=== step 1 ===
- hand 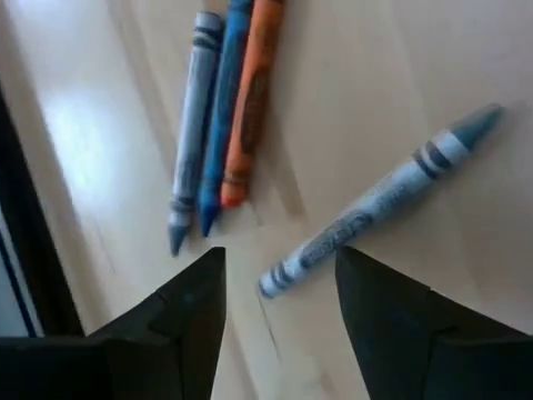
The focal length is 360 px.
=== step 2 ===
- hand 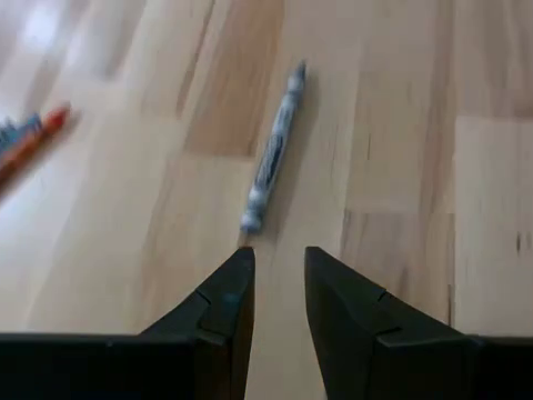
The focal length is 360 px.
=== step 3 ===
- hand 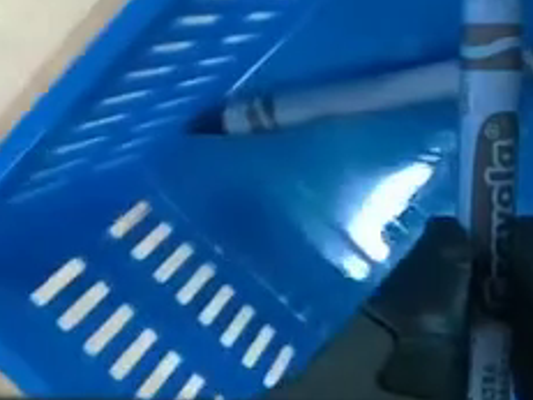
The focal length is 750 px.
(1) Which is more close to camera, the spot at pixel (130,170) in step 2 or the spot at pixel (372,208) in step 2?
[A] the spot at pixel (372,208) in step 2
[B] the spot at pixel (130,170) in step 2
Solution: [A] the spot at pixel (372,208) in step 2
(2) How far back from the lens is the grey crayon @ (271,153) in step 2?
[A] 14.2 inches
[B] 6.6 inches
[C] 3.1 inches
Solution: [B] 6.6 inches
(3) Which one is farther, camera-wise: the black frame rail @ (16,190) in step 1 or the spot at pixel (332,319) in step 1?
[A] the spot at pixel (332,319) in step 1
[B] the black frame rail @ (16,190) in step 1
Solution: [B] the black frame rail @ (16,190) in step 1
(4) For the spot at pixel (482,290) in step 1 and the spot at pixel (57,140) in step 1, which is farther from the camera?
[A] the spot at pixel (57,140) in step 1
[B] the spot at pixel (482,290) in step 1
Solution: [A] the spot at pixel (57,140) in step 1
